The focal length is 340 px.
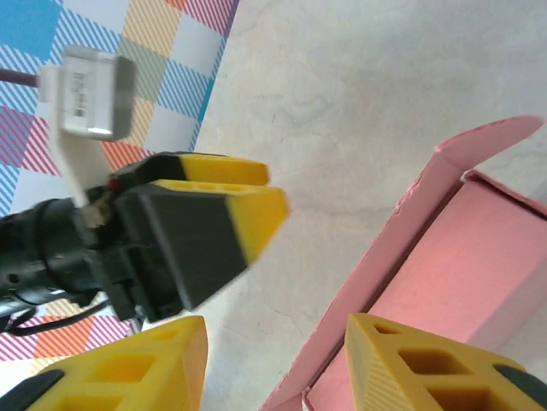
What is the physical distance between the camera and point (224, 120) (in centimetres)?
55.9

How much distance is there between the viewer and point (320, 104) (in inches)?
15.07

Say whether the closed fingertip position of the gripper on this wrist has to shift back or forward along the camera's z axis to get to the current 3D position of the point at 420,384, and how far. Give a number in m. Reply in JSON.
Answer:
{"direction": "back", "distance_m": 0.035}

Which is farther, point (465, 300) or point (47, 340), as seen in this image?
point (47, 340)

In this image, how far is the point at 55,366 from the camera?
6.6cm

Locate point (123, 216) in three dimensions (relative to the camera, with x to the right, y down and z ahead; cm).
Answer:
(-6.3, 0.4, 14.5)

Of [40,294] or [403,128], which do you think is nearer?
[40,294]

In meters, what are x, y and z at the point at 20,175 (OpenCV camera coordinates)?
(-0.401, -0.049, 0.536)

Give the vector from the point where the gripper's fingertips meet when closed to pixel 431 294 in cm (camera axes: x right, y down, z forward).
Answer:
(6.9, 0.3, 5.3)

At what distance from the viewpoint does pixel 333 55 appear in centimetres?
38.2

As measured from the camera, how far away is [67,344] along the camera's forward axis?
654 millimetres

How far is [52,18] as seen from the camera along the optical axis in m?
0.508

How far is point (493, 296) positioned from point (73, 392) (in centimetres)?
14.3

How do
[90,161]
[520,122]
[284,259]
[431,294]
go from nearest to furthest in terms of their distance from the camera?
[520,122] < [431,294] < [90,161] < [284,259]

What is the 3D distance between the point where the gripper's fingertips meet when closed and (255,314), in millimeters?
323

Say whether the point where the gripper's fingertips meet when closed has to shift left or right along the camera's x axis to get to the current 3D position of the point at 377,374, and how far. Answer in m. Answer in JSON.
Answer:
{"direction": "right", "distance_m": 0.020}

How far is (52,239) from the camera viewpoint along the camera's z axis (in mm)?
178

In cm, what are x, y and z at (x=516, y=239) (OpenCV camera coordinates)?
(9.6, 1.3, 12.9)

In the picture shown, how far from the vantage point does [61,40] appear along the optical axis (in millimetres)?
522

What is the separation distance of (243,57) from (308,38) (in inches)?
6.32

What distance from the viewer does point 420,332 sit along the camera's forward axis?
77 mm

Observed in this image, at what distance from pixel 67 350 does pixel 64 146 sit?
2.156 feet

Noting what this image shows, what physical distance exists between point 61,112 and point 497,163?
268 millimetres

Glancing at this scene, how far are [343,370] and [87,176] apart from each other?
0.548ft

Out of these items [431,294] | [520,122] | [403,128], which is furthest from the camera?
[403,128]

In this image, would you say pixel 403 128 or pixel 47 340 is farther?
pixel 47 340

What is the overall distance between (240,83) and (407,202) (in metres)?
0.465
